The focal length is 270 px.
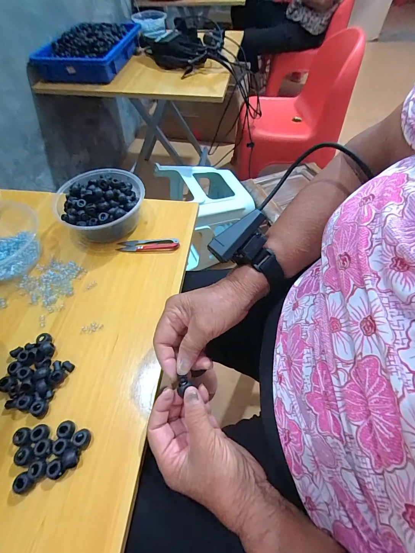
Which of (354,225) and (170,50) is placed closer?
(354,225)

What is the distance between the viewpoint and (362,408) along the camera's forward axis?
0.556 feet

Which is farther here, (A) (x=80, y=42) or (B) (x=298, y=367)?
(A) (x=80, y=42)

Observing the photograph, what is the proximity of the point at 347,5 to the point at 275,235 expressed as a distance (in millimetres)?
1900

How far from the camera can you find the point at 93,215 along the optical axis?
1.325 feet

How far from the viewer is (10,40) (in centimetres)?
68.2

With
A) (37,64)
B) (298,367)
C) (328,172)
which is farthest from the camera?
(37,64)

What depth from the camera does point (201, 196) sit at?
2.732 ft

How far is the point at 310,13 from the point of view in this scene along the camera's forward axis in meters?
1.36

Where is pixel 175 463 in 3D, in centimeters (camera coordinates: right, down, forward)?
(-3.0, 17.7, 25.4)

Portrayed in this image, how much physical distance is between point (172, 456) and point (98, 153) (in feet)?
4.07

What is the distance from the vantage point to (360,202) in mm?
200

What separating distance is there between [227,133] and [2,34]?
1.02 meters

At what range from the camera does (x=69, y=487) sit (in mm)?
270

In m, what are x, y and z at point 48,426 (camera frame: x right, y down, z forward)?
(-0.175, 0.165, 0.295)

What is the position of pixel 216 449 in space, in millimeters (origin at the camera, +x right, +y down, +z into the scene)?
(8, 155, 240)

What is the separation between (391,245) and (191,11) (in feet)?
6.12

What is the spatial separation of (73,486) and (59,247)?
0.33 m

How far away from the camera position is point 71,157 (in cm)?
100.8

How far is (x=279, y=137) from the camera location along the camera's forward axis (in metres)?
1.02

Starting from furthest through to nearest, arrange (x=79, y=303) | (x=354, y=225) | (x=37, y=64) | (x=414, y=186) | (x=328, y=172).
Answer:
(x=37, y=64), (x=79, y=303), (x=328, y=172), (x=354, y=225), (x=414, y=186)

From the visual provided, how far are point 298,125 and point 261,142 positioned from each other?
0.660ft

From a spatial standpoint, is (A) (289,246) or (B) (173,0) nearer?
(A) (289,246)
